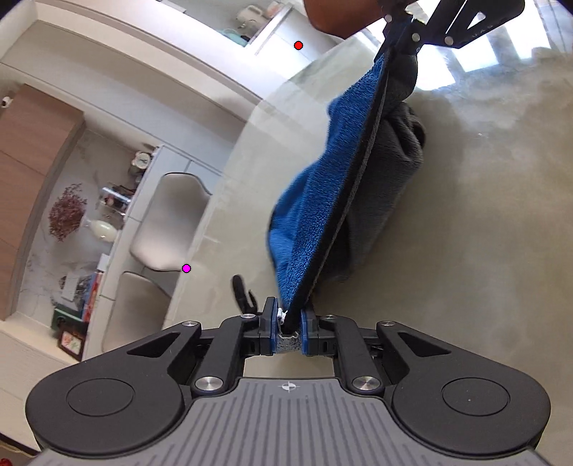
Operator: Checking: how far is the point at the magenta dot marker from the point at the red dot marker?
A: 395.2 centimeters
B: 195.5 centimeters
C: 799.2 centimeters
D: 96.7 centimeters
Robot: B
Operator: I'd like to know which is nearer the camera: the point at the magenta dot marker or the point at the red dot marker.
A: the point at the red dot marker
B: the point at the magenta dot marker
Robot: B
